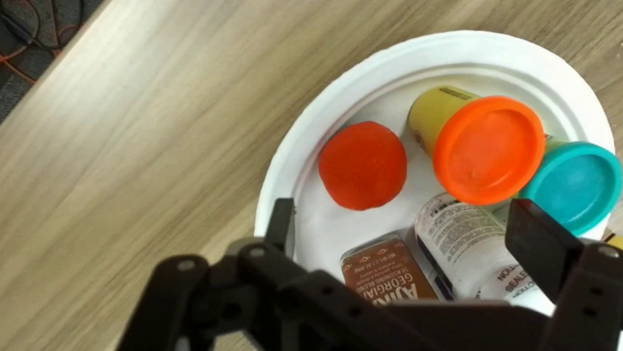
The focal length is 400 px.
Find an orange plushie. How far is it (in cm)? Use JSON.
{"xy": [362, 166], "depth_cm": 19.9}
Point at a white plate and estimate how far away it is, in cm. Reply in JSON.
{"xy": [326, 226], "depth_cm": 24.1}
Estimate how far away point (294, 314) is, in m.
0.091
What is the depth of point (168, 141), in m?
0.211
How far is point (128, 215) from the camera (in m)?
0.223
